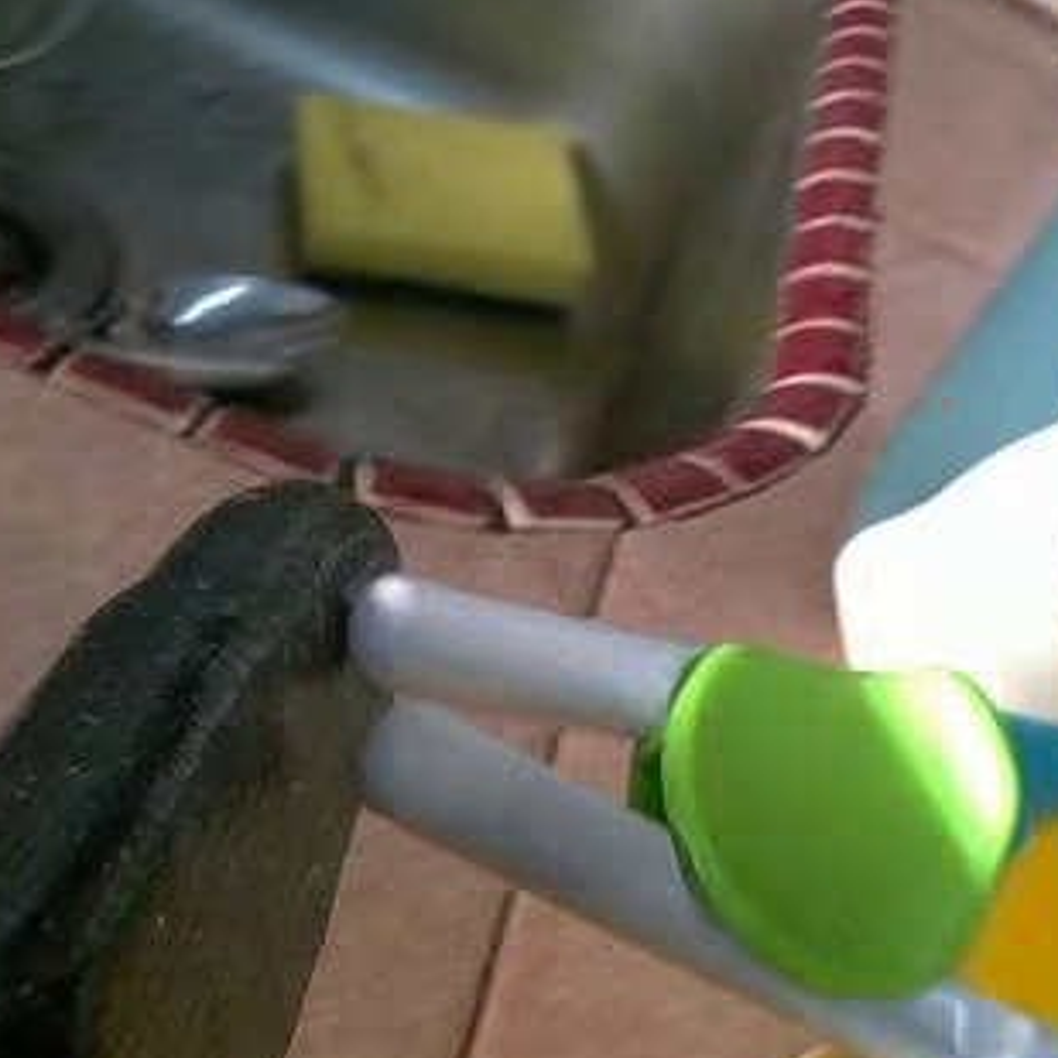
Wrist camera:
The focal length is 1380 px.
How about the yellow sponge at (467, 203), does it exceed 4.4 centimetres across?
Yes

